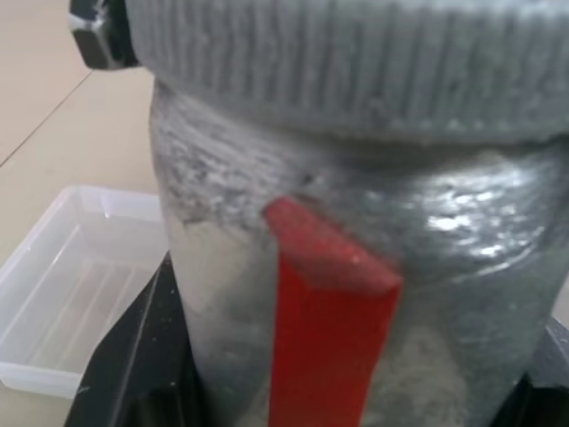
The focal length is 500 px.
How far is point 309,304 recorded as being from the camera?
6.0cm

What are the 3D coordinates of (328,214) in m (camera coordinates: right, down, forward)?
(0.005, 0.000, 0.058)

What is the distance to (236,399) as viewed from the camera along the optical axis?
0.061m

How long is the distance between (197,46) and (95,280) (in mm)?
248

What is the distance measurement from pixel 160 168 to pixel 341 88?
25mm

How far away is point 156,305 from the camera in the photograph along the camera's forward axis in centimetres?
6.9

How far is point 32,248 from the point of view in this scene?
251 millimetres

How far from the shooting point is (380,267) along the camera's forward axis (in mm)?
59

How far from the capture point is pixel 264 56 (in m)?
0.051

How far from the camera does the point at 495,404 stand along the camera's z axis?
0.062 metres

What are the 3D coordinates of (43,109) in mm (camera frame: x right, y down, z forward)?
(-204, -88, 417)

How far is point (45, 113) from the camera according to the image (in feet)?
1.352

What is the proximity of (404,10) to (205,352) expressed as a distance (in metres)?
0.044

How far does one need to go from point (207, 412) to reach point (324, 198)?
3.3 cm
